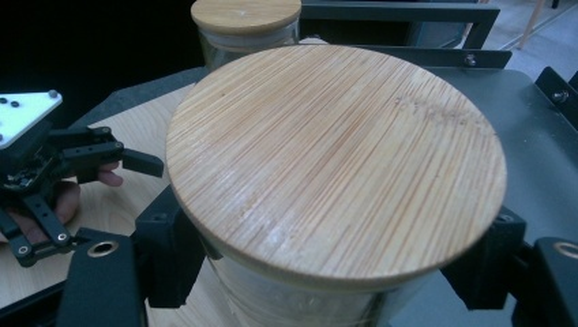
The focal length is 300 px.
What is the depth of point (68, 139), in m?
0.242
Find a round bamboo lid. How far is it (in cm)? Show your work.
Position in the image: (334, 156)
Endpoints: (167, 157), (506, 175)
Apparent span = sqrt((506 - 167)^2 + (175 - 157)^2) = 339 px
True span ≈ 7.0 cm
Distance from the camera = focal length * true span / apparent span = 300 * 7.0 / 339 = 6.2 cm
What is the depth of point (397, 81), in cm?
8.1
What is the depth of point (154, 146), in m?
0.412
